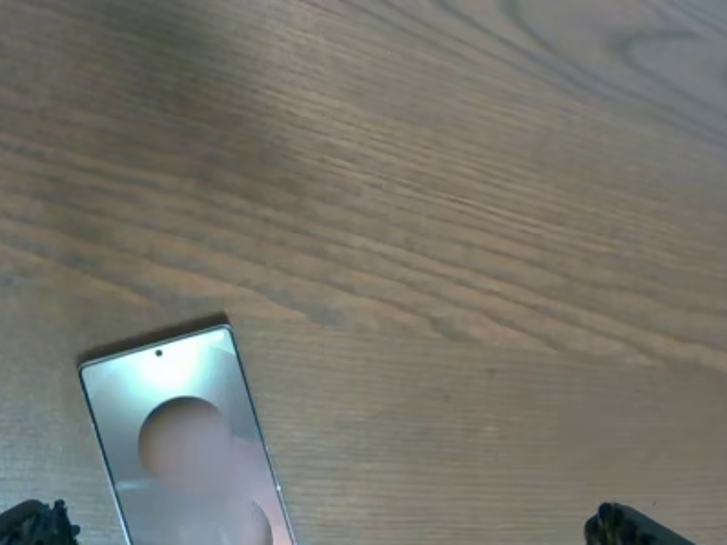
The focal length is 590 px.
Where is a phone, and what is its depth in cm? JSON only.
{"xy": [175, 425], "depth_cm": 28.7}
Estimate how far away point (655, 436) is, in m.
0.432
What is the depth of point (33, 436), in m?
0.271
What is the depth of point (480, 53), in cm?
39.9
